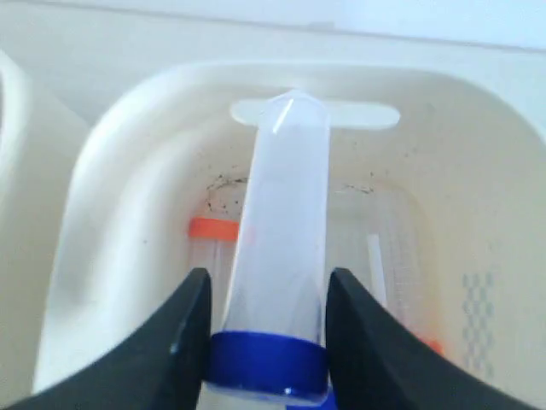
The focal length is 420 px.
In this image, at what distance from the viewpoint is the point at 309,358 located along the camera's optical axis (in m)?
0.109

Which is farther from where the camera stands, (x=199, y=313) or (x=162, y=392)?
(x=199, y=313)

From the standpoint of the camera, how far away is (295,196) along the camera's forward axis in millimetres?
138

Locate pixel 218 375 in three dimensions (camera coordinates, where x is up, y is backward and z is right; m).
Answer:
(-0.048, -0.106, -0.013)

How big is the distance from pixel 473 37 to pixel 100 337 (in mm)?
288

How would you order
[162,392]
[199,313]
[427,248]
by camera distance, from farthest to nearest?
[427,248]
[199,313]
[162,392]

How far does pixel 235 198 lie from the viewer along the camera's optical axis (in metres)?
0.283

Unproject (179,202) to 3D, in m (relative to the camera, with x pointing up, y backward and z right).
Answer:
(-0.010, -0.248, -0.054)

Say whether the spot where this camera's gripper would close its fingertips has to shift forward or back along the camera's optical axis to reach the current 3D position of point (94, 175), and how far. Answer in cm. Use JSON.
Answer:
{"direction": "forward", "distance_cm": 4.4}

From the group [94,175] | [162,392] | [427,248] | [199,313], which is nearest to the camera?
[162,392]

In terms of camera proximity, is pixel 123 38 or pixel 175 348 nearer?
pixel 175 348

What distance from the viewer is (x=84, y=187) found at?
159 mm

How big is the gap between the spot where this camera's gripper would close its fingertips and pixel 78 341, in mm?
86

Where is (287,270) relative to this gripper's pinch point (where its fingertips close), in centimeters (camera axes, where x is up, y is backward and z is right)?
(0.7, -0.4, 0.5)

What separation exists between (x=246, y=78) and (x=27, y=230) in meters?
0.122

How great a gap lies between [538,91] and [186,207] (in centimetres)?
24.3

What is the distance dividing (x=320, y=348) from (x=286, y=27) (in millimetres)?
253

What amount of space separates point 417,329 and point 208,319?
185 millimetres

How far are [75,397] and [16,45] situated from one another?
0.347m

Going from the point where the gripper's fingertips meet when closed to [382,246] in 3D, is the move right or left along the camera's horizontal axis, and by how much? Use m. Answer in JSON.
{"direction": "right", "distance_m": 0.071}

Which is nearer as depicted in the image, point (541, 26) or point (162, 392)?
point (162, 392)

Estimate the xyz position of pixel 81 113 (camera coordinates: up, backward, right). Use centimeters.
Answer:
(5.4, -31.2, -14.0)

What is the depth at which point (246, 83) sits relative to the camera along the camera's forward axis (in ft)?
0.555

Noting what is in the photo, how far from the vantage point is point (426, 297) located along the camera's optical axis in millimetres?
259

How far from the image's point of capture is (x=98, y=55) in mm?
321

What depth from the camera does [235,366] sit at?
0.106 metres

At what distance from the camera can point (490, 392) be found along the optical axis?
0.065 meters
